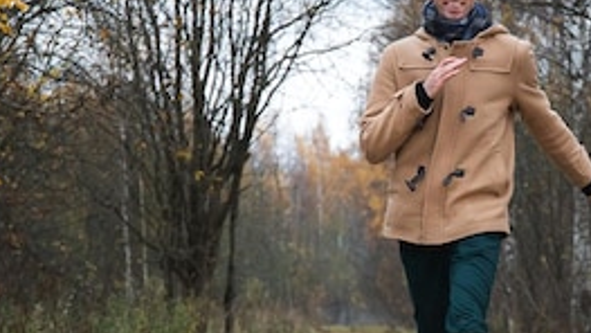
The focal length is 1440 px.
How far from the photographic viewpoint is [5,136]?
621 inches

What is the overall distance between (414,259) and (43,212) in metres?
16.9

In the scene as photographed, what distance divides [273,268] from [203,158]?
3901 cm

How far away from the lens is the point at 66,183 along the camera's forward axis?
24347 millimetres

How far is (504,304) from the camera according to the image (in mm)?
34122

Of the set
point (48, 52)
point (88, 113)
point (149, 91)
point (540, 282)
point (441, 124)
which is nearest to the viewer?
point (441, 124)

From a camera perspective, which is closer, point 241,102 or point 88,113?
point 88,113

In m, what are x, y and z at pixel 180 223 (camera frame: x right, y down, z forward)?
(-1.89, 0.96, 24.24)

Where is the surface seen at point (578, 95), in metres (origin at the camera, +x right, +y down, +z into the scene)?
(4.81, -1.22, 24.26)

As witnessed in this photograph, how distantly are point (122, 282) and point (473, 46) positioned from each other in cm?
2629

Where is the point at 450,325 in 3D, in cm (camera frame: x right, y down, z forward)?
(69, 71, 640)

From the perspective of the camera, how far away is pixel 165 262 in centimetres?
2422

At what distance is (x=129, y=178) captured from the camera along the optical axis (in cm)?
2836

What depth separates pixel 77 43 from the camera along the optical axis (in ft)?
57.6

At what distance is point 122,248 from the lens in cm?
3396

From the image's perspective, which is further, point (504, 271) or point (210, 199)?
point (504, 271)

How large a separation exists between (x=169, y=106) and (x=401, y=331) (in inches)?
1265

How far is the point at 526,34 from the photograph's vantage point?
3008 cm

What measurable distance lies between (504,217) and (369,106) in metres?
0.82

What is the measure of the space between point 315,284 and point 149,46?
50.8 meters

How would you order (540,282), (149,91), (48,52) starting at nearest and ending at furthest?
(48,52), (149,91), (540,282)

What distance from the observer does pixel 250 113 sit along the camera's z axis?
964 inches

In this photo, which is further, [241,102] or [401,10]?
[401,10]
